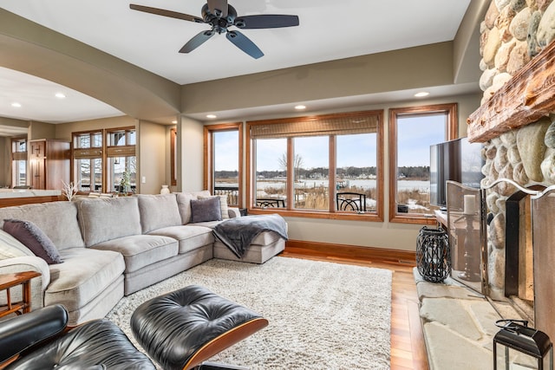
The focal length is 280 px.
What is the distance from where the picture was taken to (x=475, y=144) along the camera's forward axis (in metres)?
2.60

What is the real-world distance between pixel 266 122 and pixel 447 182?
10.7 feet

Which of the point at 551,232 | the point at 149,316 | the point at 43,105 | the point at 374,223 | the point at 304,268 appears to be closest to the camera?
the point at 551,232

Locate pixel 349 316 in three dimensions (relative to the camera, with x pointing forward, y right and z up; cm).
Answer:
(231, 60, -110)

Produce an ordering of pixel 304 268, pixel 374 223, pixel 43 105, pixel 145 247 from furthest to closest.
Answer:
pixel 43 105 → pixel 374 223 → pixel 304 268 → pixel 145 247

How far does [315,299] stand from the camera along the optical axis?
263 cm

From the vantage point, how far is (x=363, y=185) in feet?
14.7

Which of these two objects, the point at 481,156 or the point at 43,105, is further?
the point at 43,105

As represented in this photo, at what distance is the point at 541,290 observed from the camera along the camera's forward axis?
4.03 ft

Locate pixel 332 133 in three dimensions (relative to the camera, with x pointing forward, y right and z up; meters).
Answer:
(4.52, 0.90, 0.85)

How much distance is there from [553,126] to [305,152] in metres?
3.75

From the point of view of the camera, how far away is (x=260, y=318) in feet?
5.07

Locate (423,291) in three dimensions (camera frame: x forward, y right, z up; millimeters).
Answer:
(2039, 1079, -787)

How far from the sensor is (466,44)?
2.67 m

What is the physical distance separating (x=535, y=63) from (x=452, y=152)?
6.60 ft

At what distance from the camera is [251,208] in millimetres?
5188

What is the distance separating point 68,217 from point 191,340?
2282 millimetres

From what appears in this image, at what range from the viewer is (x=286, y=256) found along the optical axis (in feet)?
13.8

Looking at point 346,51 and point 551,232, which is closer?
point 551,232

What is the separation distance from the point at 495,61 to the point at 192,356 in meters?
2.54

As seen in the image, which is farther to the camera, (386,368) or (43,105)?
(43,105)

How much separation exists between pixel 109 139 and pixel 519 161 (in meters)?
7.95

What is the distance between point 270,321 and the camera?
223 centimetres
